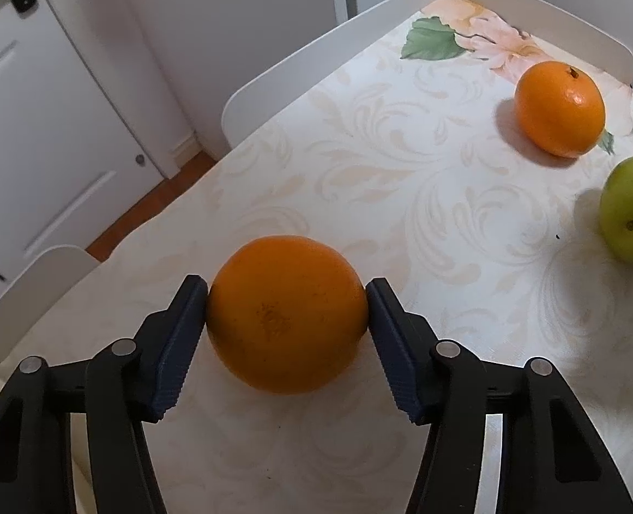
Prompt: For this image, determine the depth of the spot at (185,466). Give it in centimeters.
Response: ~11.9 centimetres

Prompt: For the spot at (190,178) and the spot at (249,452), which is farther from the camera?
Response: the spot at (190,178)

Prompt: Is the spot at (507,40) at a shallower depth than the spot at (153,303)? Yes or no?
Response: no

